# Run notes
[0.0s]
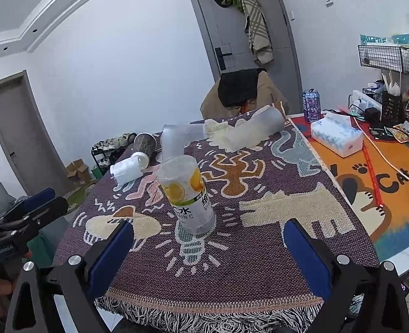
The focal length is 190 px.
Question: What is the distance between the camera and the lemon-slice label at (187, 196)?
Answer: The lemon-slice label at (187, 196) sits about 0.272 m away.

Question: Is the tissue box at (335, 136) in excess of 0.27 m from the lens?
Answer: Yep

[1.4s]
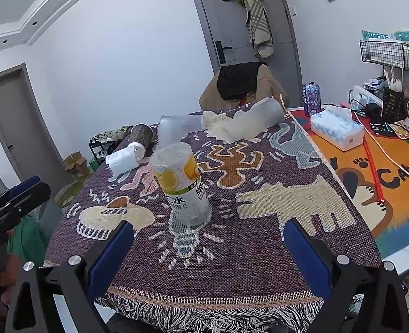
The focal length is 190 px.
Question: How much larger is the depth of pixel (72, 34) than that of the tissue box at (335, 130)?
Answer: by 1.108 m

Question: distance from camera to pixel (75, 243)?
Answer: Somewhere near 0.330 m.

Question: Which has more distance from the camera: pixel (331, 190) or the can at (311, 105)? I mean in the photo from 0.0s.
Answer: The can at (311, 105), I'd say.

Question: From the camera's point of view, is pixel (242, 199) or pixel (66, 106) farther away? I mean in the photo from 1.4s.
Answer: Pixel (66, 106) is the farther one.

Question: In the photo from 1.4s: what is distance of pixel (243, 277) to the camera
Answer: Roughly 0.215 m.

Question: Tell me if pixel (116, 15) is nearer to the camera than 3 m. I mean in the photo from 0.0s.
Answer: Yep

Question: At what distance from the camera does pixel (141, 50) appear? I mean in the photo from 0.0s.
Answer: That's 1.662 m.

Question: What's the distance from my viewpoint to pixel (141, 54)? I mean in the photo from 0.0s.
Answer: That's 1.686 m.

